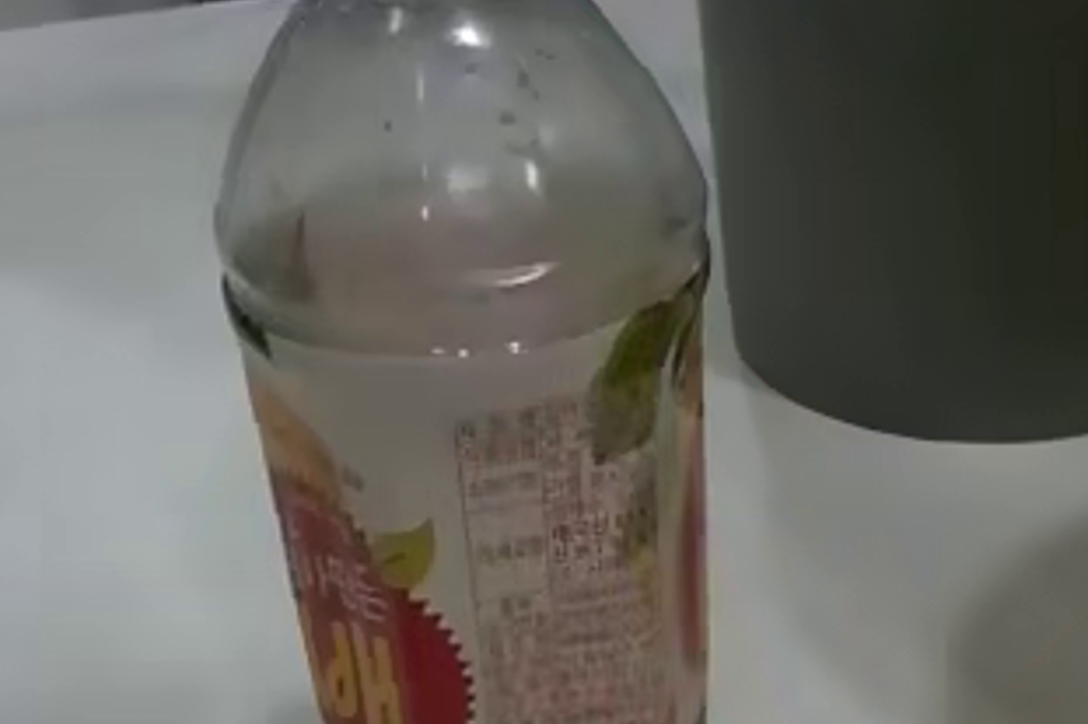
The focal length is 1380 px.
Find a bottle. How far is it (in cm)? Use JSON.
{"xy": [467, 278], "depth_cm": 16.5}
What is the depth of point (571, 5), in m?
0.175
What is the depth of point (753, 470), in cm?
40.9
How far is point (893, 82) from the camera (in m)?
0.356
